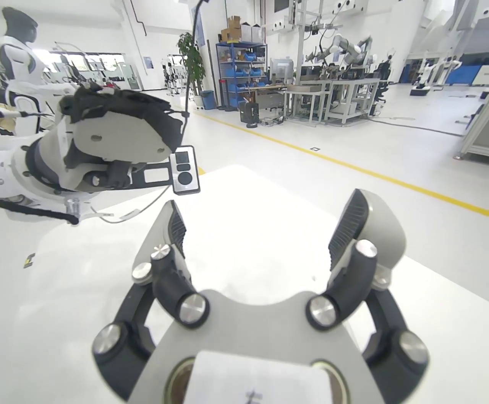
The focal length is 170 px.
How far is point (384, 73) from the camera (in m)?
3.712
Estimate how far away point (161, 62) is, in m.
5.456
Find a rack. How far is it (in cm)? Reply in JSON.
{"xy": [238, 75], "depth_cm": 437.1}
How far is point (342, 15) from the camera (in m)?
4.691
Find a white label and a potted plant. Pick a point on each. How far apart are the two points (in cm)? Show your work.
White label: pixel (221, 378), depth ~ 4.1 cm
Potted plant: pixel (197, 73), depth ~ 470.2 cm
Offset across the image ~ 365.2 cm
Depth offset = 470.2 - 4.1 = 466.1 cm
Total distance = sqrt(offset across the image**2 + depth offset**2) = sqrt(365.2**2 + 466.1**2) = 592.1 cm
